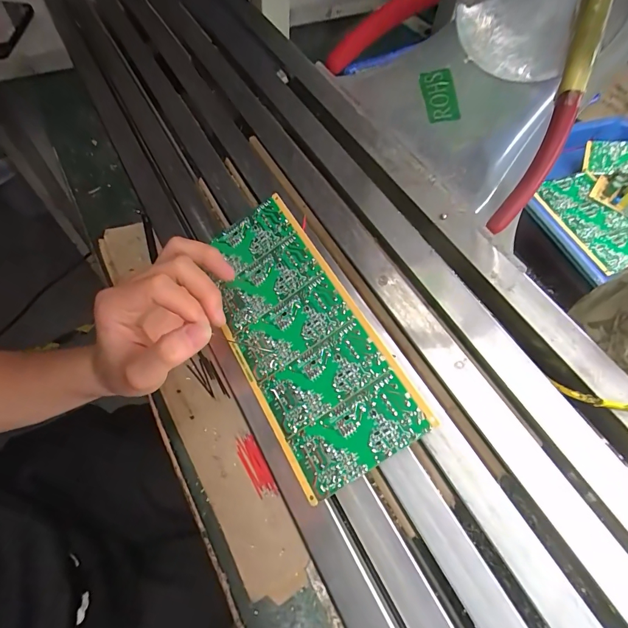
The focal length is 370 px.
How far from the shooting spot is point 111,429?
0.453 metres

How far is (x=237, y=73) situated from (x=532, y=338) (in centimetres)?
40.9

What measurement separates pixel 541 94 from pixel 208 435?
0.311m

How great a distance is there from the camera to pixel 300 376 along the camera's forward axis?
0.260 metres

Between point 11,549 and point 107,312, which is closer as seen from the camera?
point 107,312

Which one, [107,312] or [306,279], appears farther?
[306,279]

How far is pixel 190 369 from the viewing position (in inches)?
13.03

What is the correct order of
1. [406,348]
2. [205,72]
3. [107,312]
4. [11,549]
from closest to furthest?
1. [107,312]
2. [406,348]
3. [11,549]
4. [205,72]

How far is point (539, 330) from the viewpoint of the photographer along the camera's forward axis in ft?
0.829

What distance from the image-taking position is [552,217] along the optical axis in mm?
403

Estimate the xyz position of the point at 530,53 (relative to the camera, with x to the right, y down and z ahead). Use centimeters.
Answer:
(9.9, -11.8, 16.9)

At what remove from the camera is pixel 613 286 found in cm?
26.3

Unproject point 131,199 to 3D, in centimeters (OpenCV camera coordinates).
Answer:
(-21.3, -13.3, 43.2)

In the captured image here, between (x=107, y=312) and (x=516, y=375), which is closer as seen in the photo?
(x=107, y=312)

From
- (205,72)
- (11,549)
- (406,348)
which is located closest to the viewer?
(406,348)

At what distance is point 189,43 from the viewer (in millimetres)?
480

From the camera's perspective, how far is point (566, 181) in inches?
17.30

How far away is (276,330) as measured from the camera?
27.5 centimetres

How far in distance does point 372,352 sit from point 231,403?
0.143 m

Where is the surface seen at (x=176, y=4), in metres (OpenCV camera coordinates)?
(-0.183, -0.410, 0.491)

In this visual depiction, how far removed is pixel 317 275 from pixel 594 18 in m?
0.193

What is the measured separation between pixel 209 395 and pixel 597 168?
0.524 meters

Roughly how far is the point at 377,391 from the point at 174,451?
0.581 feet
